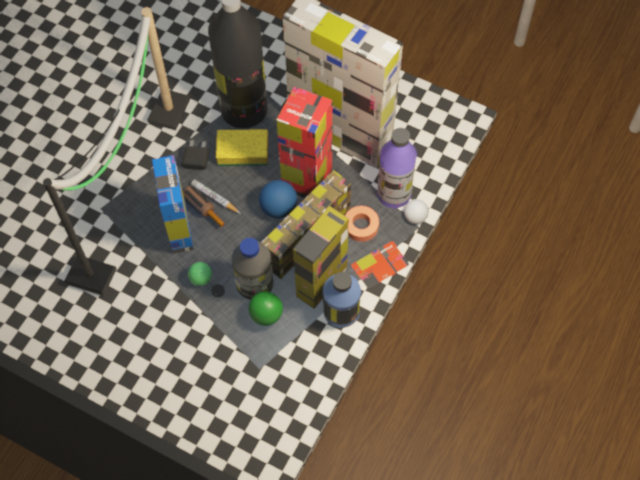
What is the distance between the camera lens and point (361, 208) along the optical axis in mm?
1865

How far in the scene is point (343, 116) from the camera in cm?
184.2

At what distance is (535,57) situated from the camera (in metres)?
2.802

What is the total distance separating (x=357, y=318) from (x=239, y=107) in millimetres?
436

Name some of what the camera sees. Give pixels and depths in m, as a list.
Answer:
- bottle (341, 300): 1.701 m

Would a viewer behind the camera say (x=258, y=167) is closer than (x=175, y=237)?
No

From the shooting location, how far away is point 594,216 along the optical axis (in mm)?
2586

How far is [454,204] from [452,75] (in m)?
0.382

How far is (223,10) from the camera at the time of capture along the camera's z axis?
1.720 m

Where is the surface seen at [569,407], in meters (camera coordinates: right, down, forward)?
(0.551, 0.370, 2.368)

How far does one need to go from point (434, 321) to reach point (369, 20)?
2.882 ft

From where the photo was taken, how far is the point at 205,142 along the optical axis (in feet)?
6.353

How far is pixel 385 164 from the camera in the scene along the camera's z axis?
177.3 cm

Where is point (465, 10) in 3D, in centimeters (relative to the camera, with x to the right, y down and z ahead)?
(39.0, -61.5, 287.3)

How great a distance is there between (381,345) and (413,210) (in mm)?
666

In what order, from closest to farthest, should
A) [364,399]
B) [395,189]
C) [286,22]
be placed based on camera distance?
[286,22]
[395,189]
[364,399]

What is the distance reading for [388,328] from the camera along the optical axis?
2457mm

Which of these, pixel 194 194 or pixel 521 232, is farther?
pixel 521 232
